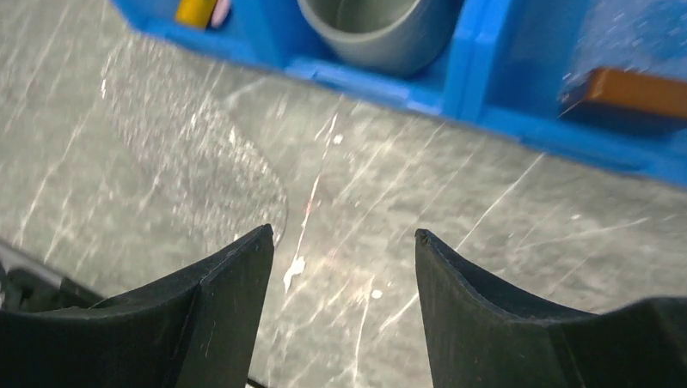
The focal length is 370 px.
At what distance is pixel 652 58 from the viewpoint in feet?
0.82

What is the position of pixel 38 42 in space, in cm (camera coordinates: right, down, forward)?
(-38.0, -18.9, 47.0)

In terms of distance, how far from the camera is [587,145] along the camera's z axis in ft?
0.73

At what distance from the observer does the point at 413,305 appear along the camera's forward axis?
32.1 centimetres

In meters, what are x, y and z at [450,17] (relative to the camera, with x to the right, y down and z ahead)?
(0.079, -0.130, 0.269)

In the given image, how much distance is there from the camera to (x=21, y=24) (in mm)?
479

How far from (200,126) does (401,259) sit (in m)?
0.24

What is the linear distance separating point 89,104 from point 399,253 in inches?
15.75

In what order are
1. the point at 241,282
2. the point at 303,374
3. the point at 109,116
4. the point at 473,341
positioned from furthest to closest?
1. the point at 109,116
2. the point at 303,374
3. the point at 241,282
4. the point at 473,341

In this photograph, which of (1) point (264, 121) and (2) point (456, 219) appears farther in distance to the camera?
(1) point (264, 121)

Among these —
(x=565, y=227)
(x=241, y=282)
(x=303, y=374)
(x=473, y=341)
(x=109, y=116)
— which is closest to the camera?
(x=473, y=341)

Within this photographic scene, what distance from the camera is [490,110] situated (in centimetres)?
24.0

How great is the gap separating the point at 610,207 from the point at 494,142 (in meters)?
0.10

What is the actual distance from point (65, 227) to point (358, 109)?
1.305 ft

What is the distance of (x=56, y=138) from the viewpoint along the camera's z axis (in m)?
0.47

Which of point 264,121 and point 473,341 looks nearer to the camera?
point 473,341

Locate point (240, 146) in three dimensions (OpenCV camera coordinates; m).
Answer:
(-0.102, -0.048, 0.374)

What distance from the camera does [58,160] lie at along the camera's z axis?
0.47 metres

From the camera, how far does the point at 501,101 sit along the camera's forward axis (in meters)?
0.29

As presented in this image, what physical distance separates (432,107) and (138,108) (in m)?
0.34

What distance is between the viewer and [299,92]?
0.35m

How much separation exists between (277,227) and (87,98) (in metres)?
0.29

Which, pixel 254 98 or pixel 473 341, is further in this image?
pixel 254 98
